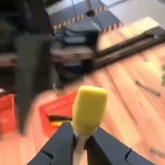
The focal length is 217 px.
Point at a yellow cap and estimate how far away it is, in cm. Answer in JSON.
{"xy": [89, 108], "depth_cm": 7.9}
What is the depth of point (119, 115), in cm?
60.2
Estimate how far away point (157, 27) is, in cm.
78.1
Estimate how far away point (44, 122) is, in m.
0.624
